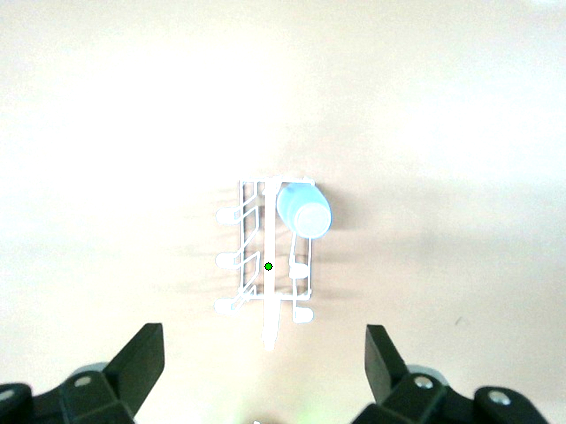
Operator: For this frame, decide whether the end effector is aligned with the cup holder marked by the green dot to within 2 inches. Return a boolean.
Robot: True
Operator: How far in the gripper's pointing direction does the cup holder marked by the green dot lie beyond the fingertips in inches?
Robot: 12.4 inches ahead.
